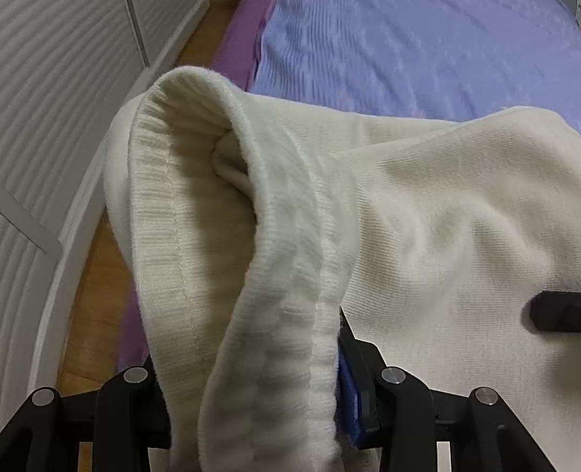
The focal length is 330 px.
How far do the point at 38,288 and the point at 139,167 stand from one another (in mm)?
844

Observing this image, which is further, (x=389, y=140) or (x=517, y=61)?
(x=517, y=61)

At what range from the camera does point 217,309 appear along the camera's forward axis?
0.082 metres

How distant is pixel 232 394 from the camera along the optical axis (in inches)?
2.45

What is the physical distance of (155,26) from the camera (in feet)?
3.733

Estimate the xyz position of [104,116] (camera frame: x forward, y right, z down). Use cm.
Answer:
(92.3, -63.0, -41.2)

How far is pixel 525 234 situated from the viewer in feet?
0.463

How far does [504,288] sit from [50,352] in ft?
3.179

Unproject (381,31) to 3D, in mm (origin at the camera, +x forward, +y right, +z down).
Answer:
(486, 172, -366)

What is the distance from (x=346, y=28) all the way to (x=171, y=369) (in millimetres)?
587

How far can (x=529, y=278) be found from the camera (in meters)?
0.131

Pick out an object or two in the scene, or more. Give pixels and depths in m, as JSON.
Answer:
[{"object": "cream knit pants", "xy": [453, 243], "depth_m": 0.134}, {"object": "ribbed waistband", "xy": [268, 349], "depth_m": 0.068}, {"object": "bed", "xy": [400, 11], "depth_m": 0.549}]

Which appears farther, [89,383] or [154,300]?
[89,383]

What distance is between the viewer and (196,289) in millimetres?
82

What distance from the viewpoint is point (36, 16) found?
1.559 ft

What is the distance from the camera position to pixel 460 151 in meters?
0.153

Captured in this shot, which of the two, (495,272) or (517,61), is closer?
(495,272)

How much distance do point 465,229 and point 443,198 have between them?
0.79 inches
